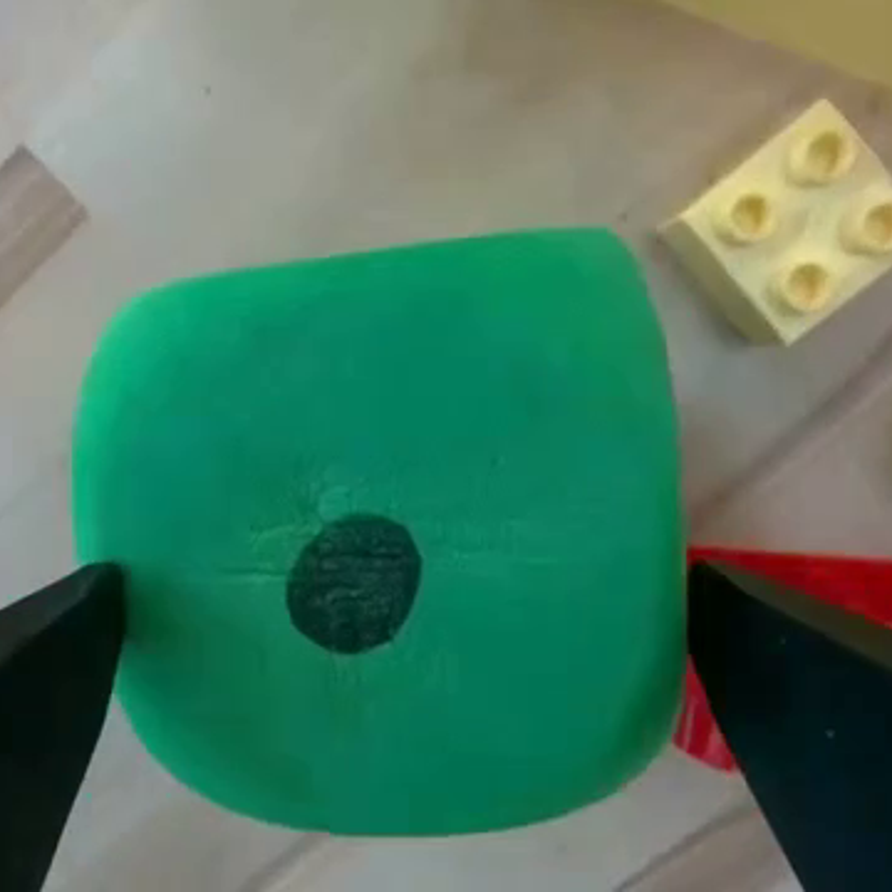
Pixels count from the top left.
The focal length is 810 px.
Input: camera frame: the location of the green die at pixel (380, 536) relative to the red block at pixel (888, 593), as left/right, up/down, forward/back distances? A rough figure will do.
Output: 0.10 m left, 0.02 m up and 0.05 m back
Input: Looking at the gripper camera image, is the green die narrower than 0.1 m? Answer yes or no.
Output: yes
Input: Is the pale yellow block at pixel (796, 221) positioned on the right or on the left of the green die, as seen in the image?
Output: right
Input: vertically in the picture, does the green die go down or up to reach the pale yellow block at pixel (796, 221)?
Output: up
